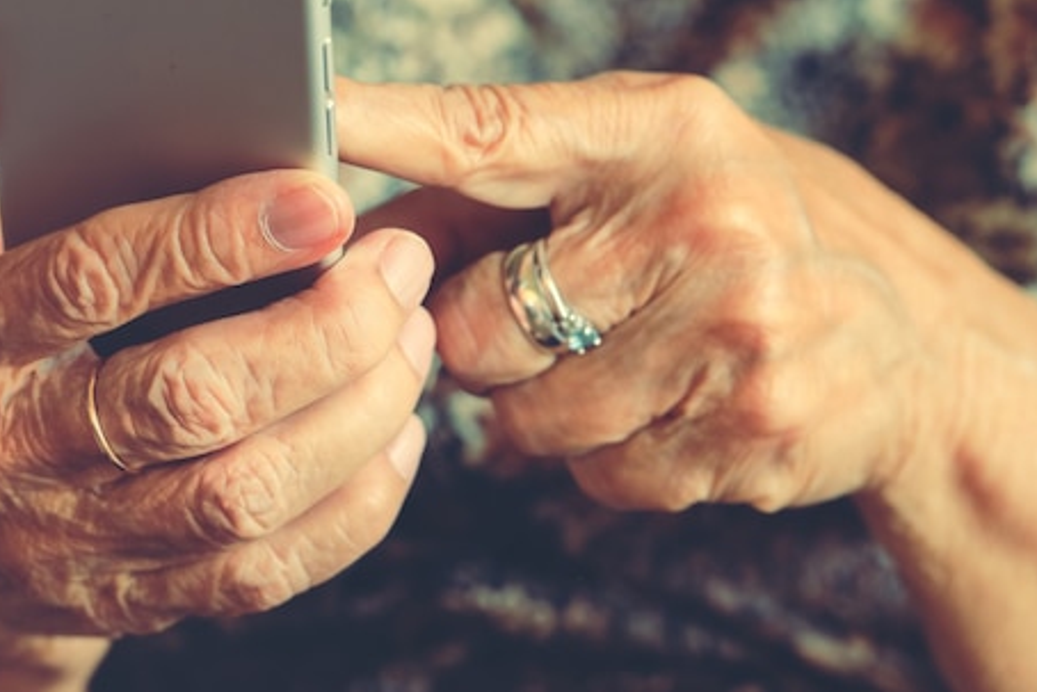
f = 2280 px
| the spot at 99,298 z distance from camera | 0.427 metres |
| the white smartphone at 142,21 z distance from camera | 0.417 metres |
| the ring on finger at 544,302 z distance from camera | 0.465 metres |
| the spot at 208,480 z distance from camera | 0.444 metres |
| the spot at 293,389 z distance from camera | 0.432 metres |
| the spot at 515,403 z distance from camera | 0.482 metres |
